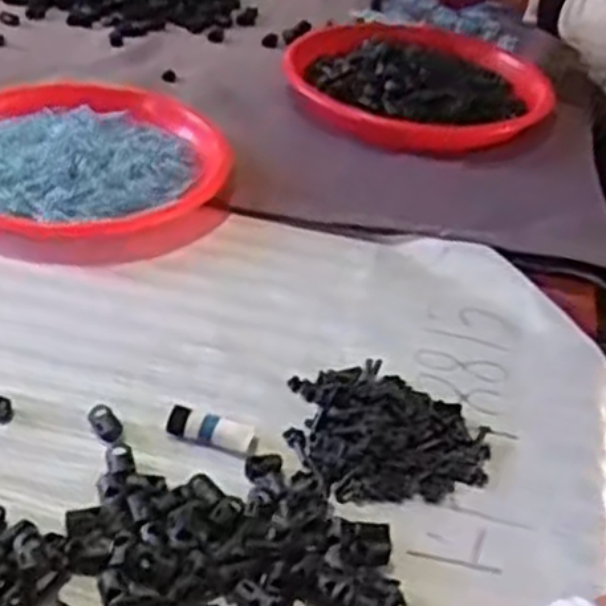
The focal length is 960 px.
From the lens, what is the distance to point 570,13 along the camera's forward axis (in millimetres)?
754

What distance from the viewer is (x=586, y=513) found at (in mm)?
490

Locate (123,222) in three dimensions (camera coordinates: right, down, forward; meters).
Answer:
(-0.124, -0.056, 0.669)

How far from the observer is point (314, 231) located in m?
0.69

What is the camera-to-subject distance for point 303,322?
0.61 meters

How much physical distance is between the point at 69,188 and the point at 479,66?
0.37 meters

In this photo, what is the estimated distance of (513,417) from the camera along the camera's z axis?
1.781 ft

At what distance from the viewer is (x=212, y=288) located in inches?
25.03

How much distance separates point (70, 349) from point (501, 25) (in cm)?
51.3

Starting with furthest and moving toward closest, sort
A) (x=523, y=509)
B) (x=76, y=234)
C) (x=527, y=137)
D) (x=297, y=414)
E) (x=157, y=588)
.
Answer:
(x=527, y=137) → (x=76, y=234) → (x=297, y=414) → (x=523, y=509) → (x=157, y=588)

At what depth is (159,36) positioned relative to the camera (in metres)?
0.91

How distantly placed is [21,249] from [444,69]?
0.37m

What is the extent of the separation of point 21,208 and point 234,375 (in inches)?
8.21

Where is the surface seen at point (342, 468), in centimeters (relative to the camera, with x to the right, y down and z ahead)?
(2.1, 8.7, 49.9)

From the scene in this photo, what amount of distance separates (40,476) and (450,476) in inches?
8.42

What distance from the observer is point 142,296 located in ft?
2.05

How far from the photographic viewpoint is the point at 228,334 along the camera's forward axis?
0.59 m

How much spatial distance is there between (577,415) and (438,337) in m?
0.10

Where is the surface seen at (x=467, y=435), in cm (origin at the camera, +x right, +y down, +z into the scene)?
(9.1, 7.4, 52.8)

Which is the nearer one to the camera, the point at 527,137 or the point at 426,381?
the point at 426,381

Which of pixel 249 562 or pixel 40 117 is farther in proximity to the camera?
pixel 40 117

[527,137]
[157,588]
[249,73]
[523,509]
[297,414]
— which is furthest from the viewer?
[249,73]

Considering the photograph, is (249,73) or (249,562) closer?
(249,562)
